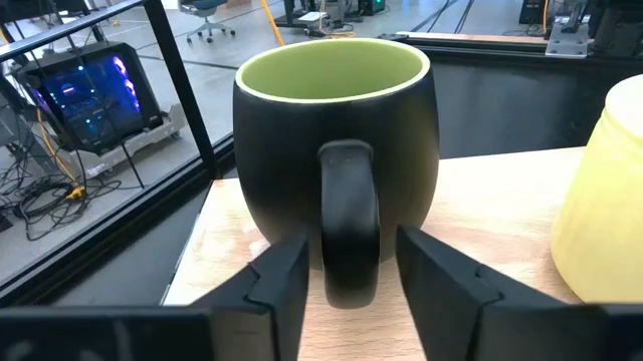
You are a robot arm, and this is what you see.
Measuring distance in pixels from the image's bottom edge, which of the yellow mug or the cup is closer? The yellow mug.
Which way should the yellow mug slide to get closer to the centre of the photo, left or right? Left.
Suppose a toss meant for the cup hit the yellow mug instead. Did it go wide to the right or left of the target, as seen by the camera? Right.
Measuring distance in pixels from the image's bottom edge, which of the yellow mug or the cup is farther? The cup.
